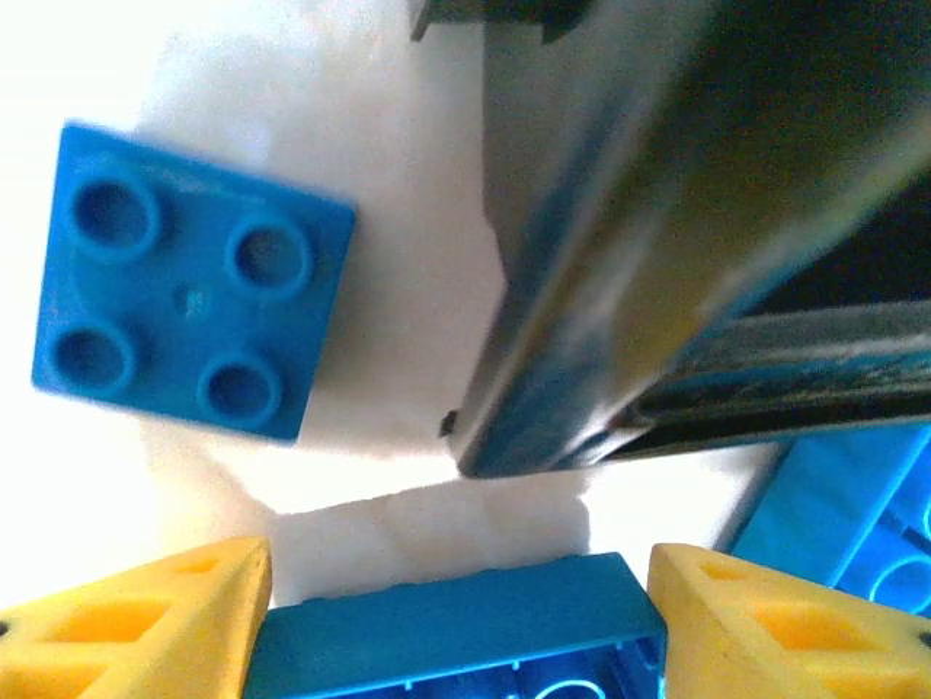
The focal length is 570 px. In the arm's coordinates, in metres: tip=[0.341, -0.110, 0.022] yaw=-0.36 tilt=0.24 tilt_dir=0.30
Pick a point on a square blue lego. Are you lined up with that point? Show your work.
Square blue lego: pixel (192, 273)
Where the gripper would land: (449, 526)
Error right in the picture ≈ -0.033 m
Error up in the picture ≈ 0.050 m
Picture right, in the arm's axes = (cos(yaw), sin(yaw)) = (cos(-0.36), sin(-0.36)) = (0.936, -0.352)
Picture up, in the arm's axes = (-sin(yaw), cos(yaw)) = (0.352, 0.936)
Move = error right * picture right + error up * picture up = -0.033 * (0.936, -0.352) + 0.050 * (0.352, 0.936) = (-0.013, 0.058) m
Goal = tip + move = (0.341, -0.110) + (-0.013, 0.058) = (0.328, -0.052) m
Distance to move = sqrt((-0.013)^2 + 0.058^2) = 0.059 m
Lined up (within 0.02 m)? 0.059 >= 0.02, so no
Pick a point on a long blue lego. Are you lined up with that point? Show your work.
Long blue lego: pixel (531, 632)
Where the gripper would land: (449, 526)
Error right in the picture ≈ 0.010 m
Error up in the picture ≈ -0.006 m
Picture right, in the arm's axes = (cos(yaw), sin(yaw)) = (cos(-0.36), sin(-0.36)) = (0.936, -0.352)
Picture up, in the arm's axes = (-sin(yaw), cos(yaw)) = (0.352, 0.936)
Move = error right * picture right + error up * picture up = 0.010 * (0.936, -0.352) + (-0.006) * (0.352, 0.936) = (0.007, -0.009) m
Goal = tip + move = (0.341, -0.110) + (0.007, -0.009) = (0.348, -0.119) m
Distance to move = sqrt(0.007^2 + (-0.009)^2) = 0.011 m
Lined up (within 0.02 m)? 0.011 < 0.02, so yes
